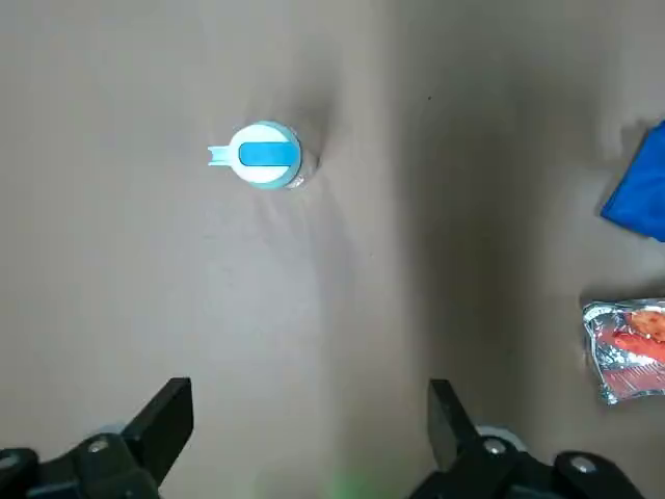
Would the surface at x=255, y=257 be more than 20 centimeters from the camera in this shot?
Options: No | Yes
Yes

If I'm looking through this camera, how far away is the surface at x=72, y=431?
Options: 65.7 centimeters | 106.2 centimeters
65.7 centimeters

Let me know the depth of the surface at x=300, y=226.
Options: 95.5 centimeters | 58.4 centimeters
58.4 centimeters

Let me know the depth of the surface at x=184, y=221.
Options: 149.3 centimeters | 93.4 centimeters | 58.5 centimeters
58.5 centimeters

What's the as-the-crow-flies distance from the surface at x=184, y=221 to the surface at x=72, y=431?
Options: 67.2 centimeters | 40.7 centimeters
40.7 centimeters

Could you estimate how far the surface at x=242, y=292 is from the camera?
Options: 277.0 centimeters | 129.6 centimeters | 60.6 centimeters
60.6 centimeters

